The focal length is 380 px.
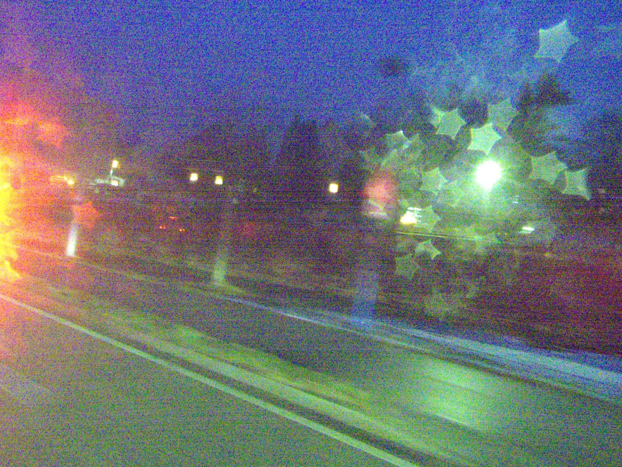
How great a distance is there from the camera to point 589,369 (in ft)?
27.1

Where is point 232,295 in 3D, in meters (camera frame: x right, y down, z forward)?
(-2.07, 1.56, 9.91)

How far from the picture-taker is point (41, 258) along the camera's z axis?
10891mm

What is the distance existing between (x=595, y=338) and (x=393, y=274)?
7.06 metres

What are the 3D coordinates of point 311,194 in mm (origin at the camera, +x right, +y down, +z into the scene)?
(55, -3833, 39359)

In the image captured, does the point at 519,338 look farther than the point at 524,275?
No

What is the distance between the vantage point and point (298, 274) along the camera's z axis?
1679 cm

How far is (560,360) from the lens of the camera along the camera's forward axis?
8864 mm

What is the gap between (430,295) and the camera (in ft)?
50.1

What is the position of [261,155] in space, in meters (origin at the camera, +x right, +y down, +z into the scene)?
(-1.40, -2.14, 10.89)

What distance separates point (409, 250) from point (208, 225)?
9.34m

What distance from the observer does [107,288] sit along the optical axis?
7.83 m

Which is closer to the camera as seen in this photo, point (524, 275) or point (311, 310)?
point (311, 310)

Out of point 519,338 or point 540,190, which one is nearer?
point 519,338

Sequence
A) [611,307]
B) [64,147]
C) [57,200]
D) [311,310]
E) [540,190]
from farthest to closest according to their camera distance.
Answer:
1. [540,190]
2. [57,200]
3. [611,307]
4. [64,147]
5. [311,310]

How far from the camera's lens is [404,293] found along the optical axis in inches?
610

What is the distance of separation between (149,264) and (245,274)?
4366 mm

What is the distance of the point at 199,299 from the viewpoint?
8261 mm

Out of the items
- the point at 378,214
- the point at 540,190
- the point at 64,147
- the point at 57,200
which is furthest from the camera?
the point at 540,190

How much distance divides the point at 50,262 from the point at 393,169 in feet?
31.5

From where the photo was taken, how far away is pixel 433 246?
15582mm

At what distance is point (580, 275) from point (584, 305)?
103cm

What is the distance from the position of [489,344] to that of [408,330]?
192 centimetres
